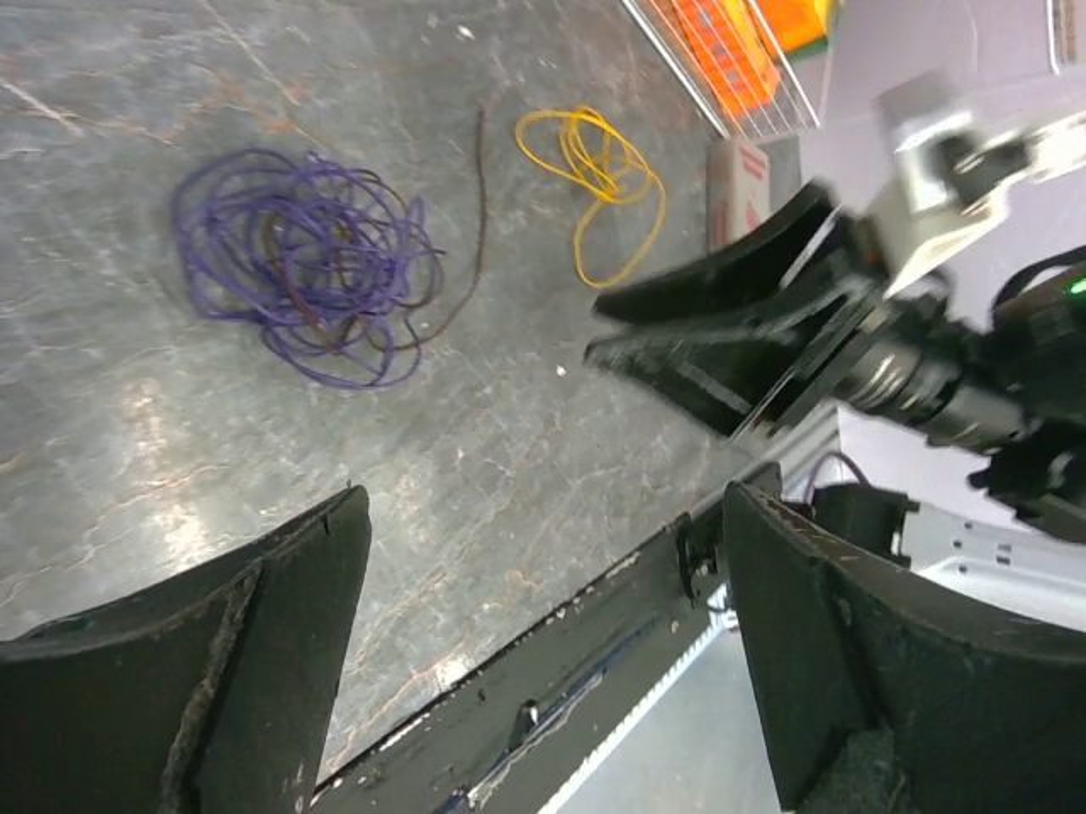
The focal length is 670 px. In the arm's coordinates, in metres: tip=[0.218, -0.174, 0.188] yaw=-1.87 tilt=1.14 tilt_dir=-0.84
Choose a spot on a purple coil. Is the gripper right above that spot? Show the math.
Purple coil: at (307, 250)
Where the gripper would land: (213, 464)
Offset right in the picture ≈ 0.039 m
Offset up in the picture ≈ 0.095 m
Picture right, in the arm's axes = (cos(yaw), sin(yaw)) = (cos(-1.87), sin(-1.87)) = (-0.295, -0.956)
Picture up, in the arm's axes = (-sin(yaw), cos(yaw)) = (0.956, -0.295)
Move = offset right · picture right + offset up · picture up = 0.039 · (-0.295, -0.956) + 0.095 · (0.956, -0.295) = (0.079, -0.065) m
Goal = tip + move = (0.218, -0.174) + (0.079, -0.065) = (0.297, -0.239) m
Length of the move = √(0.079² + (-0.065)²) = 0.102 m
Lined up (within 0.02 m)? 0.102 ≥ 0.02, so no
